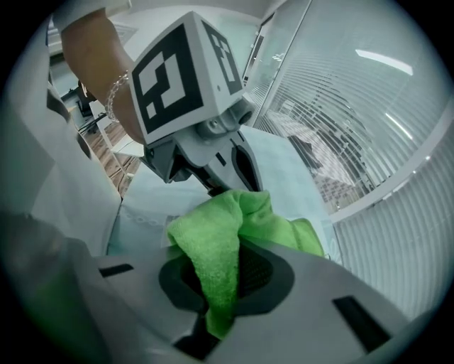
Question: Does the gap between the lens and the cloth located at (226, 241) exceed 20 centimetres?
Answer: no

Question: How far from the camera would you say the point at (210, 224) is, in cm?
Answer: The camera is 8.6 centimetres from the point at (210, 224).

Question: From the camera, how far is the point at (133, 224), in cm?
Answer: The depth is 15.1 centimetres.

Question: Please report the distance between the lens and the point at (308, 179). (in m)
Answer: Depth: 0.375 metres.

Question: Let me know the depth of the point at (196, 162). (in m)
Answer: About 0.069 metres.

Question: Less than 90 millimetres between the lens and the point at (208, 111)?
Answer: yes

